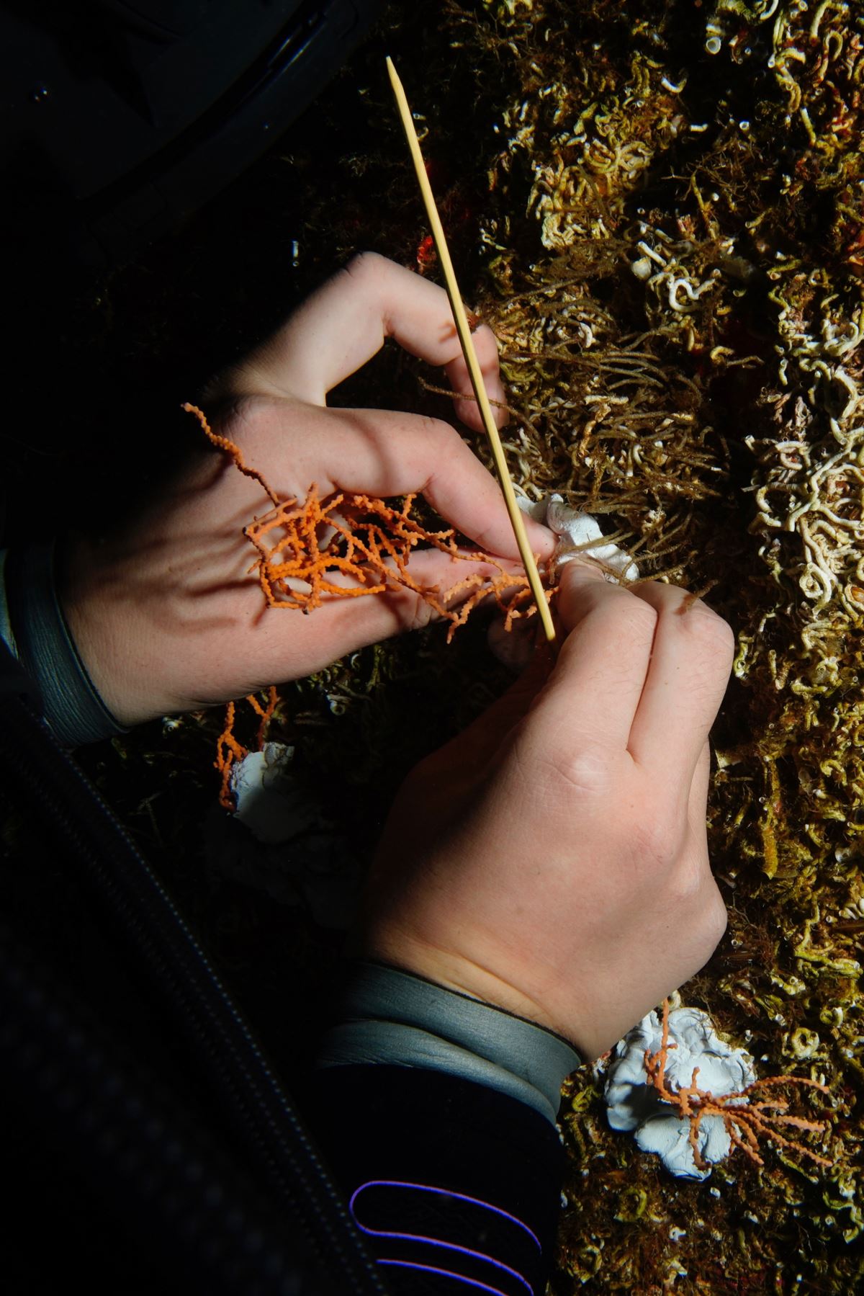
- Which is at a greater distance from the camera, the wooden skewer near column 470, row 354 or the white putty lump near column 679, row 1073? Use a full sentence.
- Of the wooden skewer near column 470, row 354 and the white putty lump near column 679, row 1073, the one with the larger depth is the white putty lump.
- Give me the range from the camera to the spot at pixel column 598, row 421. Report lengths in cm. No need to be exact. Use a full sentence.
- From the viewpoint of this photo, the spot at pixel column 598, row 421 is 23 centimeters away.
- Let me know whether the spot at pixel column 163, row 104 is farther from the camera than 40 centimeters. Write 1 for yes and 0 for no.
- 0
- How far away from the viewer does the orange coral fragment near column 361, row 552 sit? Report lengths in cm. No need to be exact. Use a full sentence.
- The estimated depth of the orange coral fragment near column 361, row 552 from the camera is 22 centimeters.
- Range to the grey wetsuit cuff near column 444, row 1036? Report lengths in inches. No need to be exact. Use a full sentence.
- Relative to the camera, the grey wetsuit cuff near column 444, row 1036 sits at a depth of 7 inches.
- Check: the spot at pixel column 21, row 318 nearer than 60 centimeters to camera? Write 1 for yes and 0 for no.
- 1
